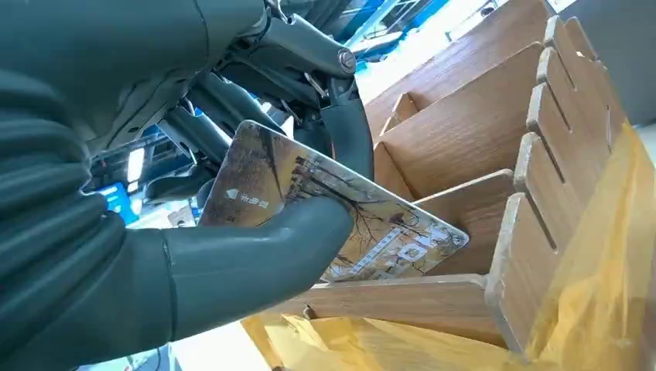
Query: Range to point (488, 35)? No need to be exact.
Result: 7 in
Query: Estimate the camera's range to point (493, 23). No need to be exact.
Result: 7 in
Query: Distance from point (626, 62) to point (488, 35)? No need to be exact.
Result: 7 in
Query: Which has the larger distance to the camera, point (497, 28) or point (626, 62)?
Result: Point (626, 62)
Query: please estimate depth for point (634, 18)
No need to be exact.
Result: 10 in
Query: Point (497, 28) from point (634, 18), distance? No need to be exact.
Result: 7 in
